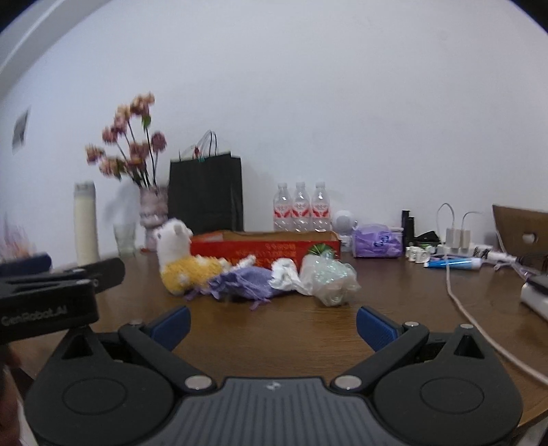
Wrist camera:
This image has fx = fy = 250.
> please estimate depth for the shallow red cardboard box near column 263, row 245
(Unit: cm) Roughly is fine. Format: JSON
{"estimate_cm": 49}
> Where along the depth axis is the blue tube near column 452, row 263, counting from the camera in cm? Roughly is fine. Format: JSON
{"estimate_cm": 49}
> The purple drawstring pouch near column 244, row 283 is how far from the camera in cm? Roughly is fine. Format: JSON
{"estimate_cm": 35}
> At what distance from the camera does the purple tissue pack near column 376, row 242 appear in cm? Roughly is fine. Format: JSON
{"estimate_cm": 64}
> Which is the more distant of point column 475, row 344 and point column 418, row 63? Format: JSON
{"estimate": "point column 418, row 63"}
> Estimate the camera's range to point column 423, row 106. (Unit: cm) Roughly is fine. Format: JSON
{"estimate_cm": 72}
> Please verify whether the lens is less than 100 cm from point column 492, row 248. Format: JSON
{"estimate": true}
